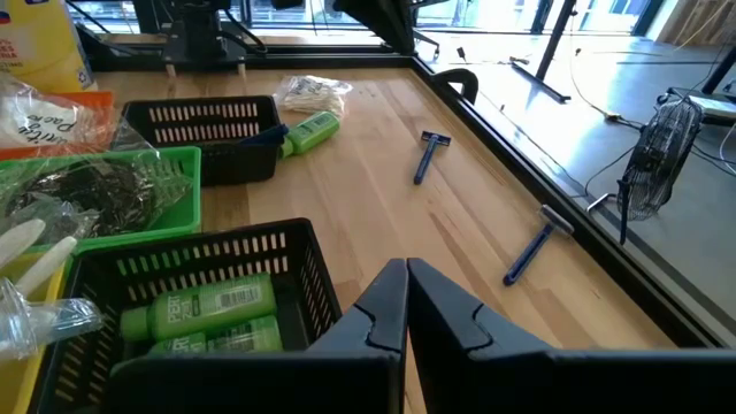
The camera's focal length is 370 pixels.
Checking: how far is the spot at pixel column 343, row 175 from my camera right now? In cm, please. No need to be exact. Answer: 43 cm
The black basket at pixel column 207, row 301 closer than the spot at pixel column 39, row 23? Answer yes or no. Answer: yes
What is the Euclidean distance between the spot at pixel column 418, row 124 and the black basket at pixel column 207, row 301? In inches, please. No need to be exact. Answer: 15 in
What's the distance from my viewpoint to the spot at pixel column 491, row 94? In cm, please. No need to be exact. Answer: 288 cm
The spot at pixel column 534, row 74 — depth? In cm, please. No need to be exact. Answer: 326 cm
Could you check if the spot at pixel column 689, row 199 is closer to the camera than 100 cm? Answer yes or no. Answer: no
